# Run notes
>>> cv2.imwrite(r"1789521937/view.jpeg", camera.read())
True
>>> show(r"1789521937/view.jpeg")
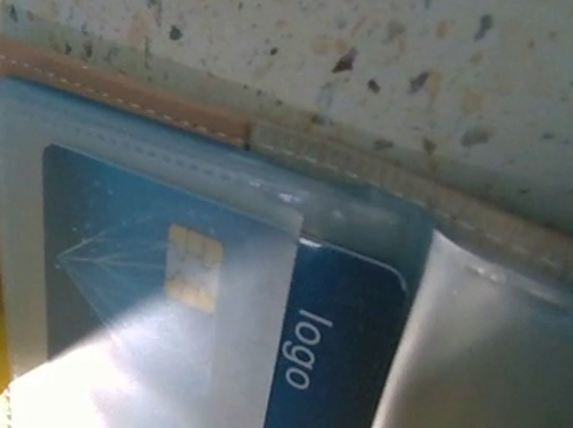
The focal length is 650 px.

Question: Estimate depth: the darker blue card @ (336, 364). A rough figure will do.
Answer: 77 millimeters, roughly.

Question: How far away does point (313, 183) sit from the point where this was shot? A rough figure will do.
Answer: It's 74 millimeters away.

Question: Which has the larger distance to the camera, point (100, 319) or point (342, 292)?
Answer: Point (100, 319) is the farther one.

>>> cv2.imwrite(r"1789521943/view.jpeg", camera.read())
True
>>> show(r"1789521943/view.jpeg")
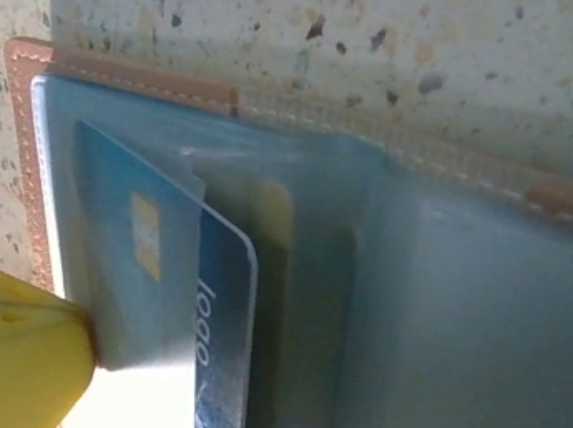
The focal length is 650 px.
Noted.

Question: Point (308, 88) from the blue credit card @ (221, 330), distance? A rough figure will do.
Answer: Close to 35 millimeters.

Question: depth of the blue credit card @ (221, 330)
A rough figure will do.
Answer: Its depth is about 91 millimeters.

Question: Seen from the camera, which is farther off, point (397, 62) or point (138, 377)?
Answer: point (138, 377)

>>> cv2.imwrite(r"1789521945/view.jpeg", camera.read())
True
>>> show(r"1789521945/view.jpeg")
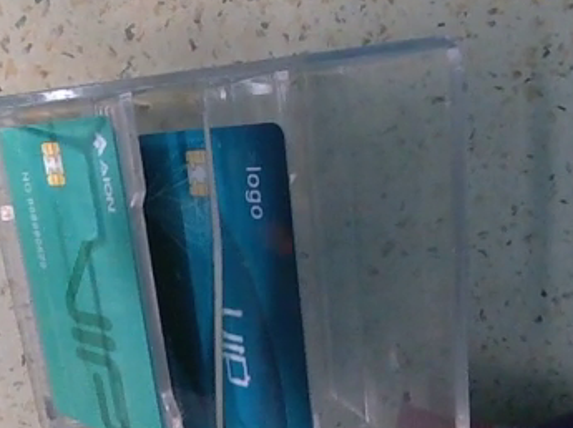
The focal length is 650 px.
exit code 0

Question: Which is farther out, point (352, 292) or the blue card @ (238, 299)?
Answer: Point (352, 292) sits farther back.

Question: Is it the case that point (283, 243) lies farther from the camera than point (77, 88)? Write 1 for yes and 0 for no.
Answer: 0

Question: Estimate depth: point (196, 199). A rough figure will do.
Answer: The camera is 153 millimeters from point (196, 199).

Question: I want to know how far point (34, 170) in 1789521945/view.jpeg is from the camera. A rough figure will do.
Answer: Looks like 168 millimeters.

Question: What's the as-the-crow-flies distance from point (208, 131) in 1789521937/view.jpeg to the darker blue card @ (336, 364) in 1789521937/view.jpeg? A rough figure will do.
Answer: roughly 33 millimeters

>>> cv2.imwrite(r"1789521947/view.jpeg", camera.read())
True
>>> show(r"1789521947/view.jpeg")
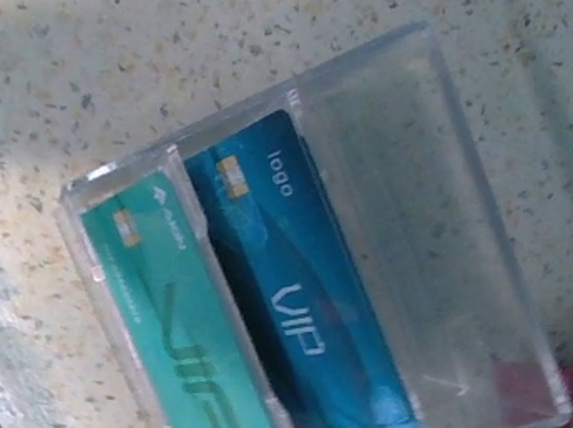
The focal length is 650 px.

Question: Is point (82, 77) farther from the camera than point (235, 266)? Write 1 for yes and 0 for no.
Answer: 1

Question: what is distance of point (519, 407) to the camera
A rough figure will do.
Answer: Looks like 172 millimeters.

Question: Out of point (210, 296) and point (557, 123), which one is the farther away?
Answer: That's point (557, 123).

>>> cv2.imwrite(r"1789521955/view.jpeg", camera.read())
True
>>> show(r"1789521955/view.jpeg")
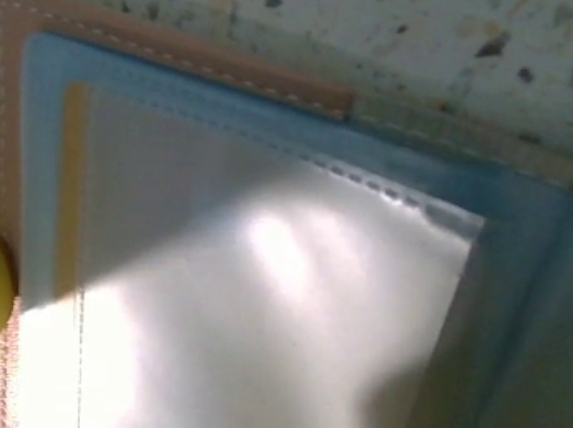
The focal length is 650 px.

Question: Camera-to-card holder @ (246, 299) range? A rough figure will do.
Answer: The card holder @ (246, 299) sits about 85 millimeters away.

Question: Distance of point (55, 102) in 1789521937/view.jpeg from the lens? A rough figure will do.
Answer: Roughly 93 millimeters.

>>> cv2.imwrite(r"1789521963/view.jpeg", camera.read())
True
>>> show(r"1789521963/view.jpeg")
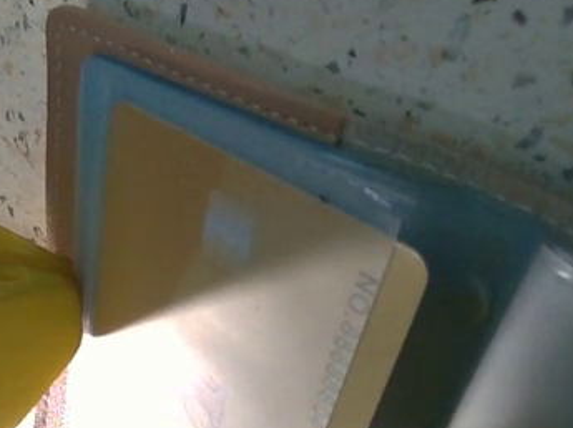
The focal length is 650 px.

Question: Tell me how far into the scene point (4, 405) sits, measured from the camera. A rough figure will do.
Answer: I'd estimate 97 millimeters.

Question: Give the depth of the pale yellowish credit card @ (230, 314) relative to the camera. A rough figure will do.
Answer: It's about 92 millimeters away.

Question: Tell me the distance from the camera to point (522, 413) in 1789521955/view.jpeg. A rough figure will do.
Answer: 71 millimeters or so.

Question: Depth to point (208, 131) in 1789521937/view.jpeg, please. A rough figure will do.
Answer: About 85 millimeters from the camera.

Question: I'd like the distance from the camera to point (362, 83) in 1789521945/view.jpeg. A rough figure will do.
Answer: Depth: 194 millimeters.

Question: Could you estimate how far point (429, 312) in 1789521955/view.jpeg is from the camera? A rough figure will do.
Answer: Its depth is about 73 millimeters.

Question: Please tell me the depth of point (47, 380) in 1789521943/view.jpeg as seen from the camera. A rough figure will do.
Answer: Approximately 110 millimeters.

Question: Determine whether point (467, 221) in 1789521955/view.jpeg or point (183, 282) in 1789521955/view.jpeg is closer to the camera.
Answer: It's point (467, 221) in 1789521955/view.jpeg.

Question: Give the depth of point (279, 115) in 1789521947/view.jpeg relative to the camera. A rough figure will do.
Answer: It's about 162 millimeters away.

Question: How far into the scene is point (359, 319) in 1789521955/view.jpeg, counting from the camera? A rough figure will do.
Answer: Somewhere near 77 millimeters.

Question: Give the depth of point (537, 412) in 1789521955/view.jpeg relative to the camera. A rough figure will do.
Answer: Its depth is about 70 millimeters.

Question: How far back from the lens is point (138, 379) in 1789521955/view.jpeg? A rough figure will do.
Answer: Close to 101 millimeters.

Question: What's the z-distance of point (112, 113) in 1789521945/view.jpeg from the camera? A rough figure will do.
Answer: It's about 142 millimeters away.

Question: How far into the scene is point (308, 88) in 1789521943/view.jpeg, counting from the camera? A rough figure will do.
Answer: I'd say 88 millimeters.

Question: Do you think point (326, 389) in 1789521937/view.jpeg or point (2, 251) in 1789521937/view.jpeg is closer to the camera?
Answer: That's point (326, 389) in 1789521937/view.jpeg.

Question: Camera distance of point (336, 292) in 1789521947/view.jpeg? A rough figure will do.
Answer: It's 168 millimeters away.

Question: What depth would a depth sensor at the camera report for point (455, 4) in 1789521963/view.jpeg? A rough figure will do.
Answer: About 77 millimeters from the camera.

